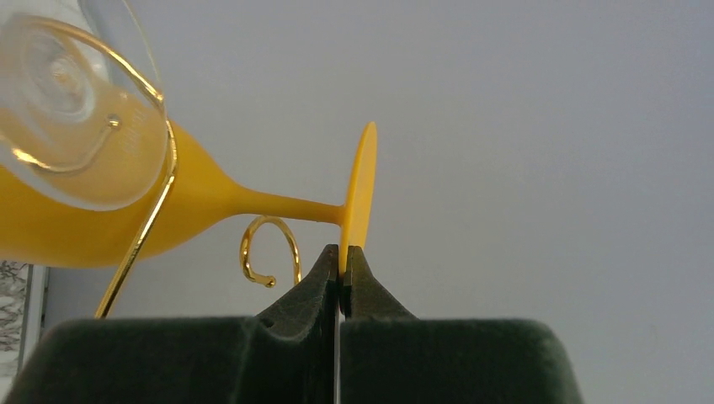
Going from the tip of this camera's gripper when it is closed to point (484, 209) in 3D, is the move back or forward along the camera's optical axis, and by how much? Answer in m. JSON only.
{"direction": "forward", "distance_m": 0.141}

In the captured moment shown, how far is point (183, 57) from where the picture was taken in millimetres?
412

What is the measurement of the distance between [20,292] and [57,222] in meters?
0.355

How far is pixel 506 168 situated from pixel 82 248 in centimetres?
27.2

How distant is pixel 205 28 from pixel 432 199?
320mm

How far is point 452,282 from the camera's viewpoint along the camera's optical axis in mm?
292

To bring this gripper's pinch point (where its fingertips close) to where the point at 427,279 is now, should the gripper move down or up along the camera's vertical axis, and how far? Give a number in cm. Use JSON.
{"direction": "down", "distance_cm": 4.3}

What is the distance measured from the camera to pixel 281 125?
36.2cm

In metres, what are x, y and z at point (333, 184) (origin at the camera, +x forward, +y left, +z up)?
(0.338, 0.024, 0.018)

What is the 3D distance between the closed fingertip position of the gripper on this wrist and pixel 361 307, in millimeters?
68

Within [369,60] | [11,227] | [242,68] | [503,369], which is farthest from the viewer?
[242,68]

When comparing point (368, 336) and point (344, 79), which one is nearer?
point (368, 336)

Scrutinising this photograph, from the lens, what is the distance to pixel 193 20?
0.414m

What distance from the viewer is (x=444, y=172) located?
0.998 feet

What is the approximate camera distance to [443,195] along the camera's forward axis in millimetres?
303

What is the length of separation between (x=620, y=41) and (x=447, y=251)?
20.4 cm

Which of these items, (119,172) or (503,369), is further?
(119,172)

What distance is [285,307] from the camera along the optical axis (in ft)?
0.272

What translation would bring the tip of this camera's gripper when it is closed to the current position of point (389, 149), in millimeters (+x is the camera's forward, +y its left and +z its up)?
(173, -32, 67)

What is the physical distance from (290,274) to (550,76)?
27.9 centimetres

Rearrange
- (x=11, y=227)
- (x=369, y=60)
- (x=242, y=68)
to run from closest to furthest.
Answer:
(x=11, y=227), (x=369, y=60), (x=242, y=68)

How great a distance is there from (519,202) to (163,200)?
9.77 inches

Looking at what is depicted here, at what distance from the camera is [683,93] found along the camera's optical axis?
0.834 ft

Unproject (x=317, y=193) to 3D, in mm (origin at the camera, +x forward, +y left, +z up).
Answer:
(341, 38, 10)

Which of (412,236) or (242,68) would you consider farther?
(242,68)

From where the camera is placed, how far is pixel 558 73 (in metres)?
0.283

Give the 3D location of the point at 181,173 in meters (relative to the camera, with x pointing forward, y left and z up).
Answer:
(0.131, 0.064, 0.011)
